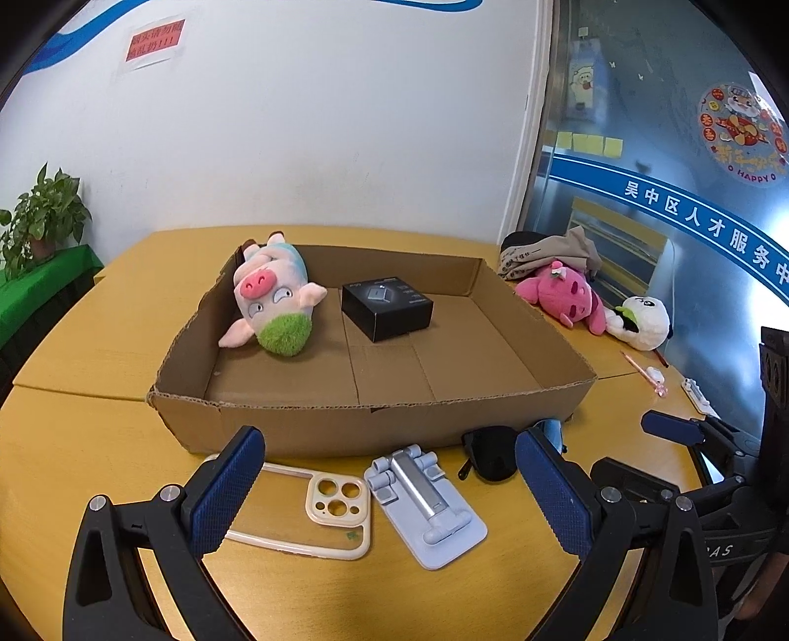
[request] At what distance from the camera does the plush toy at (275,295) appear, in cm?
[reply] 32.5
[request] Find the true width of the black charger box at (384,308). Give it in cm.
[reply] 12.8
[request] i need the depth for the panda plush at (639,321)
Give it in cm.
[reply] 52.7
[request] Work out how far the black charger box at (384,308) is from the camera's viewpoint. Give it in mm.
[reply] 405
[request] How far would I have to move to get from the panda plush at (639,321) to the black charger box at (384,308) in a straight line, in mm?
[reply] 598
